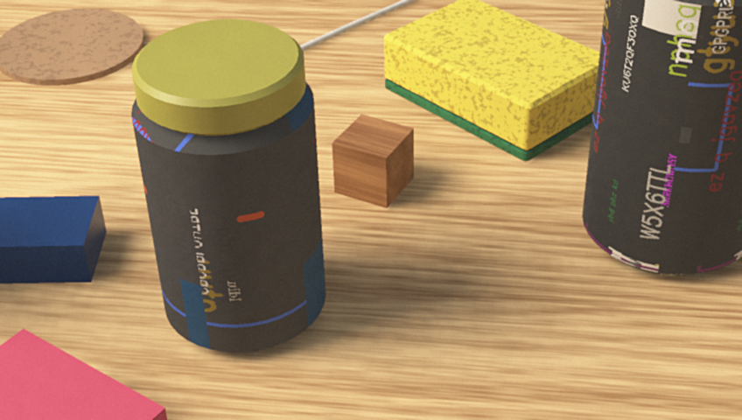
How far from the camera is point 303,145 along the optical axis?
429 mm

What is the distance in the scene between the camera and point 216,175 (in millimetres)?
414

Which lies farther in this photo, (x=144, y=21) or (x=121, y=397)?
(x=144, y=21)

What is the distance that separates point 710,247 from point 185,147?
22.7 centimetres

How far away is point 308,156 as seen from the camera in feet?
1.43

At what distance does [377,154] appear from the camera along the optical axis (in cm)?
53.7

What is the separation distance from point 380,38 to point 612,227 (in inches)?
9.30

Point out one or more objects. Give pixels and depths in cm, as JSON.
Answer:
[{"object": "sponge", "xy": [493, 76], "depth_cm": 58.2}, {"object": "block", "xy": [373, 160], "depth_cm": 53.9}]

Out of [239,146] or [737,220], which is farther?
[737,220]

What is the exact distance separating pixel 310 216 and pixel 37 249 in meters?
0.13

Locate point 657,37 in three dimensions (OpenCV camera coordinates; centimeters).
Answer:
(10.8, -6.5, 43.9)

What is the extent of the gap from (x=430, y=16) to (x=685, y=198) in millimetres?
213

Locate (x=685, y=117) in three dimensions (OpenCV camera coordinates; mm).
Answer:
(123, -36, 453)

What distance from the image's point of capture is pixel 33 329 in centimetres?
48.9

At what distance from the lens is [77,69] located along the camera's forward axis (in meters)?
0.66

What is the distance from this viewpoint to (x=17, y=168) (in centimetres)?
58.5

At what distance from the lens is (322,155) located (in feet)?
1.93

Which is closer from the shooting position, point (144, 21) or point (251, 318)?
point (251, 318)
